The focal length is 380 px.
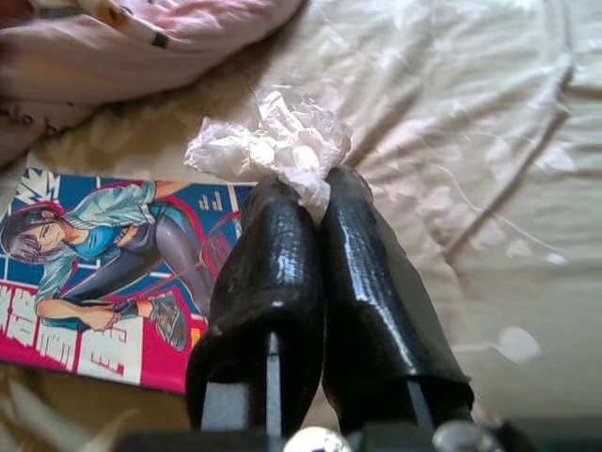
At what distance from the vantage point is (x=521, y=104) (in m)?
0.314

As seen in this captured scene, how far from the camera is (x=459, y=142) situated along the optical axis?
305 mm

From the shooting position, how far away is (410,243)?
0.886 feet

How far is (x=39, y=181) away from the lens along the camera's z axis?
1.023ft

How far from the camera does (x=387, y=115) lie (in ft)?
1.066

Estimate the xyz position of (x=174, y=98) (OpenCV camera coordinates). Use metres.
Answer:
(-0.117, -0.115, 0.358)

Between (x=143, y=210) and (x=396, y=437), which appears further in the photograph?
(x=143, y=210)

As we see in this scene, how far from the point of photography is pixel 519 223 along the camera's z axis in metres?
0.268

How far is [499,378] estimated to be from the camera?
226 mm

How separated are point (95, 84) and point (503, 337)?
367mm

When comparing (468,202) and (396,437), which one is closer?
(396,437)

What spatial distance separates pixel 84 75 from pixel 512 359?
15.03 inches

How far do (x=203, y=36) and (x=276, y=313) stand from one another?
0.312 metres

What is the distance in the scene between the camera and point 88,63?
31.1 centimetres

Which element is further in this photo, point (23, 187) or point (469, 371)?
point (23, 187)

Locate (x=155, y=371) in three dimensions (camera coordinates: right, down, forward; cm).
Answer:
(-8.7, 9.1, 23.1)

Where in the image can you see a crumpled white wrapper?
(273, 146)

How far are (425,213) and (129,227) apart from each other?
8.66 inches
